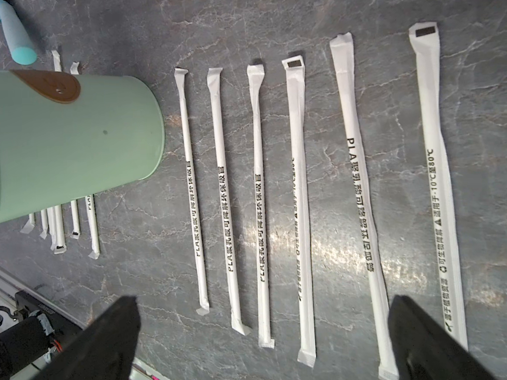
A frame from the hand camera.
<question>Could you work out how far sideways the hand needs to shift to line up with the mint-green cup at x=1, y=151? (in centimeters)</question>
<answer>Left 16.4 cm</answer>
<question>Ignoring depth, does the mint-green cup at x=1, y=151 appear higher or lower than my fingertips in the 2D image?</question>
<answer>Higher</answer>
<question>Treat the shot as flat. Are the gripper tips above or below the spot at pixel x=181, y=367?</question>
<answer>Above</answer>
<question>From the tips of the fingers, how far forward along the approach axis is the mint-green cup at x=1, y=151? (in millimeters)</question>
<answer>99 mm</answer>
